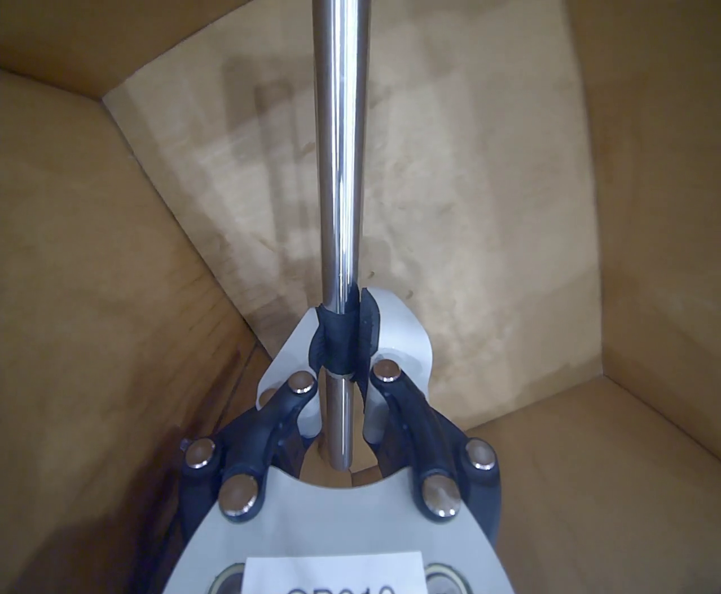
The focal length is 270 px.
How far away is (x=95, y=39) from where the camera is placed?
99mm

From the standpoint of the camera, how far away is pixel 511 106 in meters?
0.145

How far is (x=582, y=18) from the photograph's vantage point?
12.2 centimetres

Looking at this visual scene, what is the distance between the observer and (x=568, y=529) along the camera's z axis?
168 mm

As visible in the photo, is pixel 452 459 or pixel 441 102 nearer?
pixel 452 459

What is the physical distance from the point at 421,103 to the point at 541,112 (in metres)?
0.070

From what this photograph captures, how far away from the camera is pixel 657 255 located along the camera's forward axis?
148 millimetres

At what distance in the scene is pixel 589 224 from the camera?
175 mm

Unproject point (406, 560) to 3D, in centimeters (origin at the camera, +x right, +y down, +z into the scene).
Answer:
(0.9, 5.1, 5.2)

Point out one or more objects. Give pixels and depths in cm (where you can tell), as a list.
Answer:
- steel rod (338, 168): 8.5 cm
- box (84, 253)

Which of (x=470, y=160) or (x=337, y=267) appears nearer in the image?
(x=337, y=267)

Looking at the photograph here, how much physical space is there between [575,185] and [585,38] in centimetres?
7.7

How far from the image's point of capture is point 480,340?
0.206 meters

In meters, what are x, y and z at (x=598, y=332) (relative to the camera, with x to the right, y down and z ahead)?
(0.186, 0.029, 0.211)

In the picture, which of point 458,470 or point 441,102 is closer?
point 458,470

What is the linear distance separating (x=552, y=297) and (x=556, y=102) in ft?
0.405

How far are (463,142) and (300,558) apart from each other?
18.3 cm

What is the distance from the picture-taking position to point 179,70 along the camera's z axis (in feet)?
0.416
